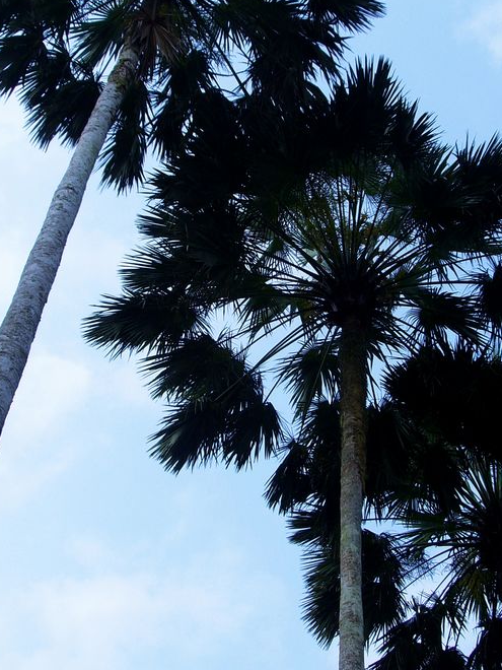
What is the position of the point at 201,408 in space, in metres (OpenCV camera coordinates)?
(-0.60, 0.89, 11.96)

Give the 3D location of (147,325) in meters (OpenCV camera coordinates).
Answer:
(-1.24, -0.12, 11.82)

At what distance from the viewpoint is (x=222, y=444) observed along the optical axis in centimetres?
1210

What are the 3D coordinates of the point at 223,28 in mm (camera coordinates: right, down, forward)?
(-355, -3950, 12517)

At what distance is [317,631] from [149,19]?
7.80m

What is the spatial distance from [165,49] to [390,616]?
24.5ft

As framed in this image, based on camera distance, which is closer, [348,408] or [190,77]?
[348,408]

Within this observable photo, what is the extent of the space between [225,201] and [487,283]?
325cm

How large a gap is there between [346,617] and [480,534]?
13.6 feet

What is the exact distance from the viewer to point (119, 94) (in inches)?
431

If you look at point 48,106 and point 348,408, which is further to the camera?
point 48,106

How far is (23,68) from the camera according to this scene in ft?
42.0

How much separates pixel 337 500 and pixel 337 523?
267mm

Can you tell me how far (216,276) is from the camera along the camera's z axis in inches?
448

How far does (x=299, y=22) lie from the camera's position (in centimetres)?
1266

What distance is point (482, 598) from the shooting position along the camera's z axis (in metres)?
12.6

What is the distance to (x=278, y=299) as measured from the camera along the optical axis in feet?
37.8

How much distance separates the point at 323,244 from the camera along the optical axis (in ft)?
37.4

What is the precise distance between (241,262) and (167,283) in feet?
3.34

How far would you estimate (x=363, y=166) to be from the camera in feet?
37.7
